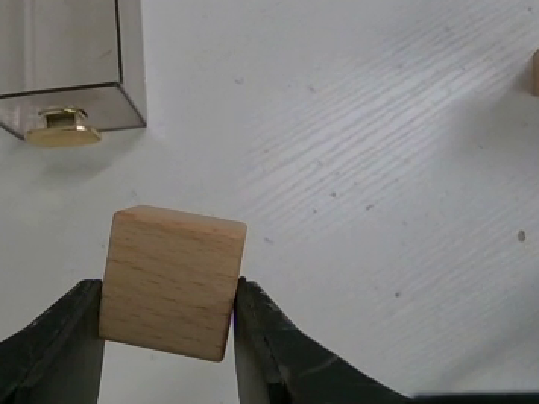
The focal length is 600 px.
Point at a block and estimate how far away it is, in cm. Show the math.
Position in the image: (173, 261)
Edge pixels: (157, 349), (182, 213)
Apparent size = √((182 − 157)² + (349 − 213)²) = 138 px
Physical size ≈ 3.1 cm
Distance = focal length × physical size / apparent size = 600 × 3.1 / 138 = 13.5 cm
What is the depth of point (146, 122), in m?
0.346
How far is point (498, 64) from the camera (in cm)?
32.3
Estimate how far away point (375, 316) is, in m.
0.314
